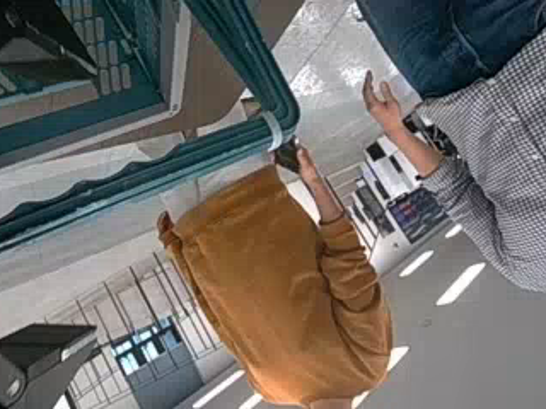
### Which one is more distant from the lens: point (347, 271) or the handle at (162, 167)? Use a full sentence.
Of the pair point (347, 271) and the handle at (162, 167), the one farther out is point (347, 271).

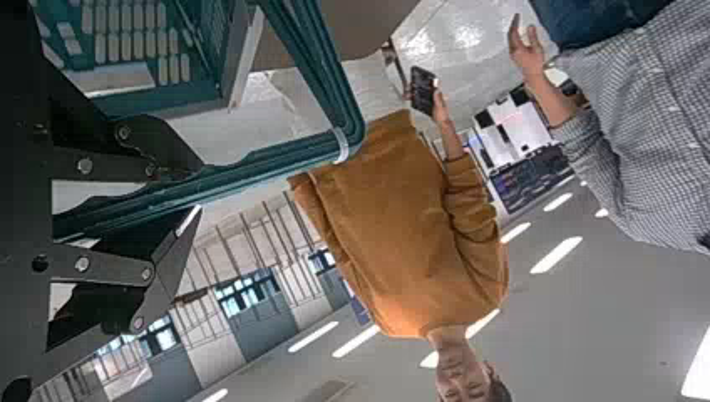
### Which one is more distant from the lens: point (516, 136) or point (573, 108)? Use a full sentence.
Of the pair point (516, 136) and point (573, 108), the one farther out is point (516, 136).

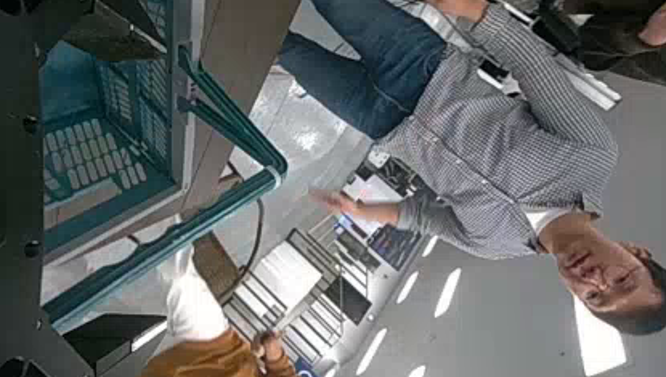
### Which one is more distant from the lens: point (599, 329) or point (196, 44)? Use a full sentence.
Of the pair point (599, 329) and point (196, 44), the one farther out is point (599, 329).

